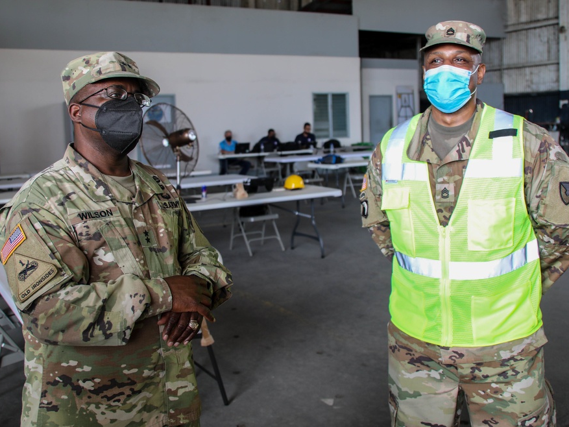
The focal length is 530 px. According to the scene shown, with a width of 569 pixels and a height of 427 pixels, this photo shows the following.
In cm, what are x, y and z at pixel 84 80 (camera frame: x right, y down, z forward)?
(-55, -36, 148)

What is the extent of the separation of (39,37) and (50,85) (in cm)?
104

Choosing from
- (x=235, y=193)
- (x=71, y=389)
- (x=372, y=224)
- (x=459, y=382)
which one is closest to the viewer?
(x=71, y=389)

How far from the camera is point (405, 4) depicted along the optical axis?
643 inches

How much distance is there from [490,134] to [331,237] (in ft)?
17.2

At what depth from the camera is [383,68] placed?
17.3 meters

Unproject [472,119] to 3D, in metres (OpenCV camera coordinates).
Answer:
(0.63, -0.32, 1.77)

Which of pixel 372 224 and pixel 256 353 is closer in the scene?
pixel 372 224

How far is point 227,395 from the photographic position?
9.91 feet

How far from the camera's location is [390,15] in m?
16.2

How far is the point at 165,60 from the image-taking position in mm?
13269

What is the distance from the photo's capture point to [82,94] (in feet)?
4.93

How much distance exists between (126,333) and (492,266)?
1084mm

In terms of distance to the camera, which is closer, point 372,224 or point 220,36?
point 372,224

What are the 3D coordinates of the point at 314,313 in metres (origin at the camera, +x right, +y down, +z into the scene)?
(0.24, 0.79, 4.21)

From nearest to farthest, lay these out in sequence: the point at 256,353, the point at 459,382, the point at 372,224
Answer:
the point at 459,382 < the point at 372,224 < the point at 256,353

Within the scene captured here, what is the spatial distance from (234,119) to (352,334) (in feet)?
36.9

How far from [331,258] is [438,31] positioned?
14.0 feet

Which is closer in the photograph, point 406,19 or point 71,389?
point 71,389

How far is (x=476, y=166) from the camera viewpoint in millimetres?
1646

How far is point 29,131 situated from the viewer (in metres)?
12.1

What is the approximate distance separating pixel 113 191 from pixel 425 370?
111 cm

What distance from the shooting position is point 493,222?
1606 mm
